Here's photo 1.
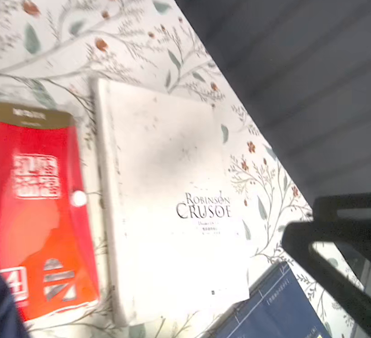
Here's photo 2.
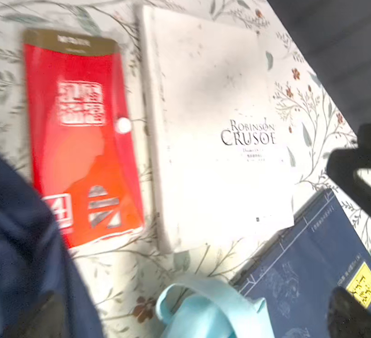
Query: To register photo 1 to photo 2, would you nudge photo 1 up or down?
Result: Up.
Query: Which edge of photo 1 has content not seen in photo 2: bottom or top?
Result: Top.
